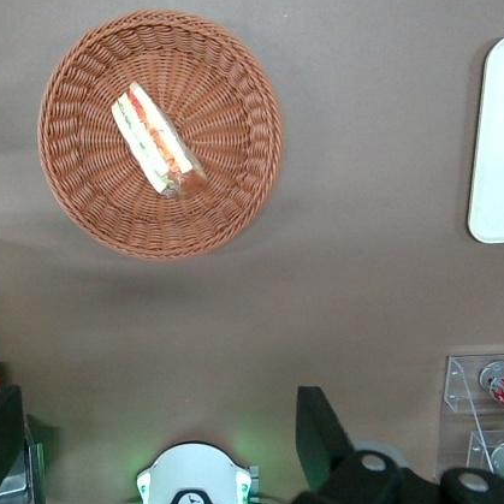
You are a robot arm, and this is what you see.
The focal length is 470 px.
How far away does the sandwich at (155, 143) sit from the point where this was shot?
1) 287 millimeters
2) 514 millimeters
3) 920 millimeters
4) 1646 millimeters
2
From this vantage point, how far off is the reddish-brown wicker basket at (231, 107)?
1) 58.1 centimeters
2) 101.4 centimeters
1
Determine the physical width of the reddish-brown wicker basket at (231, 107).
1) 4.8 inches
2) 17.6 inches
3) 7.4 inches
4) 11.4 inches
4
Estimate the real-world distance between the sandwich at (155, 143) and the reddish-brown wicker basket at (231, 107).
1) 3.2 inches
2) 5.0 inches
2
